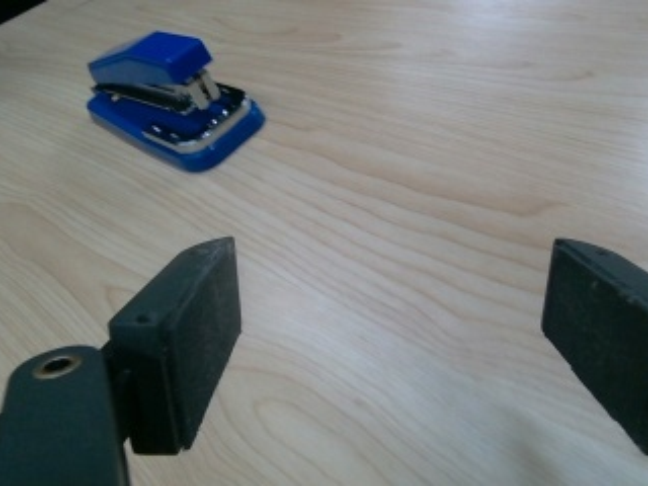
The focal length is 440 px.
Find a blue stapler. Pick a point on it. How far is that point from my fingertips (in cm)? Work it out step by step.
Where the fingertips would meet: at (391, 276), depth ≈ 11.2 cm
Blue stapler: at (181, 116), depth ≈ 24.5 cm
Ahead = object depth - fingertip depth = 24.5 - 11.2 = 13.3 cm
Right of the fingertips ≈ -10.7 cm
Down from the fingertips ≈ -8.0 cm
Straight-line distance = sqrt(ahead^2 + right^2 + down^2) = sqrt(13.3^2 + (-10.7)^2 + (-8.0)^2) = 18.9 cm
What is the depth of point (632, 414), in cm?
7.5
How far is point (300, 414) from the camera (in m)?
0.143
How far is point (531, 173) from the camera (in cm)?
19.1
